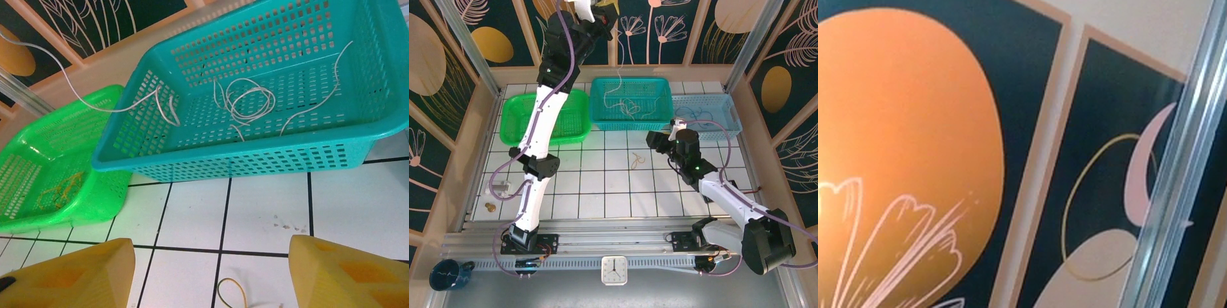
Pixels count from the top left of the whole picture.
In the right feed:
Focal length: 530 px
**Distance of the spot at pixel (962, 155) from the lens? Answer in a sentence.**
It's 458mm away.

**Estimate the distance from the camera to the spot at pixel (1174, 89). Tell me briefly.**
684mm, roughly.

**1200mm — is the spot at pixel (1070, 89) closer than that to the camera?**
yes

